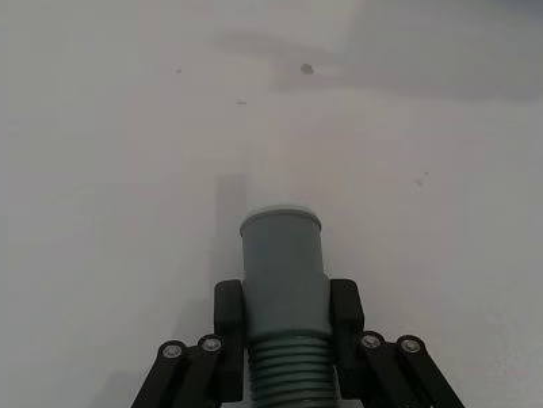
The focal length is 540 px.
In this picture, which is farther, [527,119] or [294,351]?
[527,119]

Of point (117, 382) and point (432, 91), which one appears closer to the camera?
point (117, 382)

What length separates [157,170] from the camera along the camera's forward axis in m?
0.217

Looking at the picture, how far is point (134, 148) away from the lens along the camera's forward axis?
8.77 inches

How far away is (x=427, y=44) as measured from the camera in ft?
0.825

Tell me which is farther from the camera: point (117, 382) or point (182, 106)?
point (182, 106)

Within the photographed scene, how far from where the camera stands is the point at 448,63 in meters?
0.245

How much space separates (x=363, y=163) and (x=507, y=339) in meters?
0.085

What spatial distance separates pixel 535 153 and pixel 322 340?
0.129 metres

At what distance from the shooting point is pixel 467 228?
0.202 metres

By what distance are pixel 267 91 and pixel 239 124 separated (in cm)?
2.2

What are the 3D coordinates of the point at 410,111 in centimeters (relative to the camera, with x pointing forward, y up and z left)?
(23.1, 3.9, -6.0)

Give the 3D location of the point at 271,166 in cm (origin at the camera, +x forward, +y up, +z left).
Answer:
(21.7, 1.5, 0.0)

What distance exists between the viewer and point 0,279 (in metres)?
0.192

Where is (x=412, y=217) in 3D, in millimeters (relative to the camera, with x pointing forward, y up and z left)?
(204, -5, -54)

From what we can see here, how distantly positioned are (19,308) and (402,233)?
14.2cm

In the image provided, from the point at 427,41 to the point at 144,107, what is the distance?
13.3 cm

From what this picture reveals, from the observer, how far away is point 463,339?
17.9 centimetres

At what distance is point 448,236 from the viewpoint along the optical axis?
0.656ft

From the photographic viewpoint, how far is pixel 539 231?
0.201 meters

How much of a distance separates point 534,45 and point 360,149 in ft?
0.337
